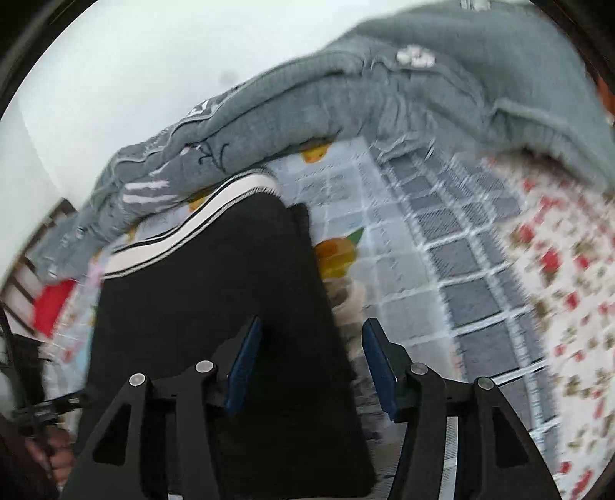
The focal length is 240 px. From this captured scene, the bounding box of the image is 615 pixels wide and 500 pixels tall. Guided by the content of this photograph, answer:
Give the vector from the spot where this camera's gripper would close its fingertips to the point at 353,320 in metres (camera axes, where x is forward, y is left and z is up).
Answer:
(0.015, -0.024, 0.000)

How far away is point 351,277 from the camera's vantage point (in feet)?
0.56

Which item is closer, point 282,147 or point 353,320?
point 353,320

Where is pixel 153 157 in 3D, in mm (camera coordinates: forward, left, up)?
(382, 335, 221)

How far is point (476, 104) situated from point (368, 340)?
1.084 ft

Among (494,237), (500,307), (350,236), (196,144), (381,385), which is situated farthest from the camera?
(196,144)

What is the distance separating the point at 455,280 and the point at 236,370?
136mm

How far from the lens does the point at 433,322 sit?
12.2 centimetres

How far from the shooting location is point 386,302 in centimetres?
14.4

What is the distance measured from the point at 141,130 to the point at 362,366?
2.996 ft

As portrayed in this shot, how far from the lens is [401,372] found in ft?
0.25

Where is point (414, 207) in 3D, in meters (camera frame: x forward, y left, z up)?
(0.199, -0.093, 0.049)

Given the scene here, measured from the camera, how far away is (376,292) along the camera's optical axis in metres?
0.15

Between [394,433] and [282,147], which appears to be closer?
[394,433]

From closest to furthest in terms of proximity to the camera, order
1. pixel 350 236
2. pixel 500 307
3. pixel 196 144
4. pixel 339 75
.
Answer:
pixel 500 307 → pixel 350 236 → pixel 339 75 → pixel 196 144

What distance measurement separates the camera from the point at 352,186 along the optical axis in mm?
277

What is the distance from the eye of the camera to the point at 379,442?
87mm

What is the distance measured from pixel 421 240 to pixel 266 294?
121 mm

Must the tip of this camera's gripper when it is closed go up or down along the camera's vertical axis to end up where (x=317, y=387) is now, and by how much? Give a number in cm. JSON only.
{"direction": "down", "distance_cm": 2.5}

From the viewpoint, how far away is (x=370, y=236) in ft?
0.64

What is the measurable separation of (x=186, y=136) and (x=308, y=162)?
9.32 inches

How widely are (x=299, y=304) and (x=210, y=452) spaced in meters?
0.10

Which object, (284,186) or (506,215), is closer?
(506,215)

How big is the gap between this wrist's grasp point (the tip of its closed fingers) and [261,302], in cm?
3.4

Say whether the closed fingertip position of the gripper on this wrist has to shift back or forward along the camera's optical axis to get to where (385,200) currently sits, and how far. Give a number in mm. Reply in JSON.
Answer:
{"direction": "forward", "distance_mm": 97}

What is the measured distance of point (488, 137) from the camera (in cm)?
21.9

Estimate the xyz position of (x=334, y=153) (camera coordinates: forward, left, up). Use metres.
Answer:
(0.327, -0.033, 0.161)
